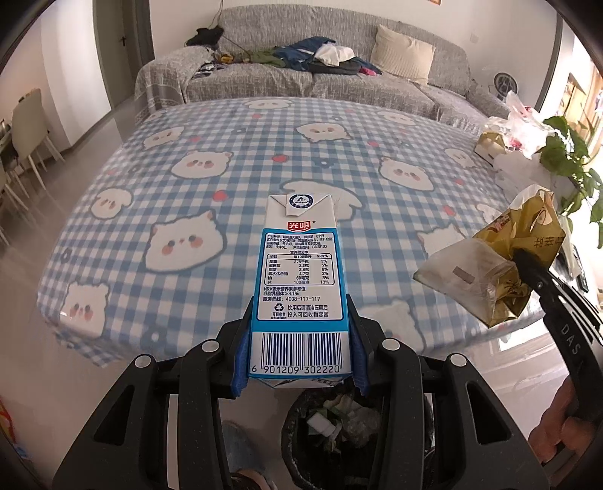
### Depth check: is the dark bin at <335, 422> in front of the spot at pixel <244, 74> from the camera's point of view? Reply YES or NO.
YES.

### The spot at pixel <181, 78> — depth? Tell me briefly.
About 785 millimeters.

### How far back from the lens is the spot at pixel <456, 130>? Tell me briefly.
Maybe 540 millimeters.

